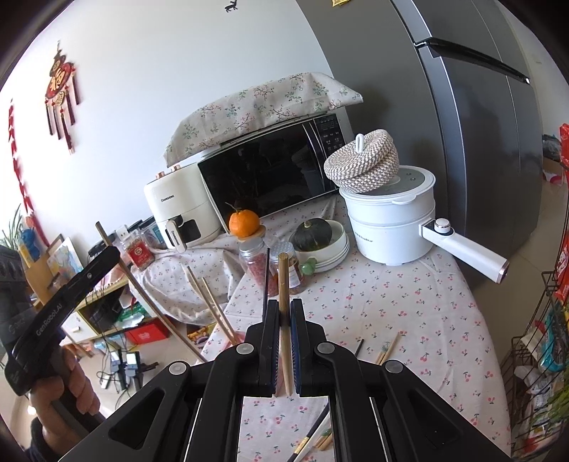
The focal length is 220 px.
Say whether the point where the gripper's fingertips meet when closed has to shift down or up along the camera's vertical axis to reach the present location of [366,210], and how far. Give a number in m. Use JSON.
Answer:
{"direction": "up", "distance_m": 0.118}

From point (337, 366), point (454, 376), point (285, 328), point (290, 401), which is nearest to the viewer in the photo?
point (337, 366)

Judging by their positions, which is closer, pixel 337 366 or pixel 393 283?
pixel 337 366

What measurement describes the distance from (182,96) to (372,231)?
933mm

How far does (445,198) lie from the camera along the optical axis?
0.479 m

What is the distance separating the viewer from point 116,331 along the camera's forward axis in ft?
2.771

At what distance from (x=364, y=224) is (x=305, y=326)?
40.5 cm

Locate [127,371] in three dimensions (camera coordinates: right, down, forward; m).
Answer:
(-0.746, 0.570, 0.709)

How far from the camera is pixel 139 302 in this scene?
84.2 cm

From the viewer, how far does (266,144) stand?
58.0cm

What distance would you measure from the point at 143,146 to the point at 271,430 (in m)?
1.114

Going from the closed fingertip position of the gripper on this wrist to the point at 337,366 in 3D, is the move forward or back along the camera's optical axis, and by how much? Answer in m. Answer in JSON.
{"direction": "back", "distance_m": 0.062}

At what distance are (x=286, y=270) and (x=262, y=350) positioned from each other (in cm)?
6.3

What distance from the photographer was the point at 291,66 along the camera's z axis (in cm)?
70.8

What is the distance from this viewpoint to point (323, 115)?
0.563 meters

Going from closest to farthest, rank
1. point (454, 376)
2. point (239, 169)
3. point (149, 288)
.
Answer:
point (454, 376) → point (239, 169) → point (149, 288)

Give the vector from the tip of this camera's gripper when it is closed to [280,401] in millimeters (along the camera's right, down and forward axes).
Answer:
(-10, 216, 174)

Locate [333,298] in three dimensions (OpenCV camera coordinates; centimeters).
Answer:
(10.5, 10.7, 46.9)

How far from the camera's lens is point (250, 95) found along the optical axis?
19.19 inches

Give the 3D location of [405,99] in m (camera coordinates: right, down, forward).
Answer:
(0.334, -0.422, 0.436)

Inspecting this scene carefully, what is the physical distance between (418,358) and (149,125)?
120.0 centimetres

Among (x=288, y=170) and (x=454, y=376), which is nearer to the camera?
(x=454, y=376)

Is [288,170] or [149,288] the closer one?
[288,170]

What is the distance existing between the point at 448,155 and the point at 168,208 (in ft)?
2.813

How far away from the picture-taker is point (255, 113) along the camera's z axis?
1.685 feet

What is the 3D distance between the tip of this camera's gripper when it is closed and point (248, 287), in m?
0.495

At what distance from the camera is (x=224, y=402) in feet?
0.167
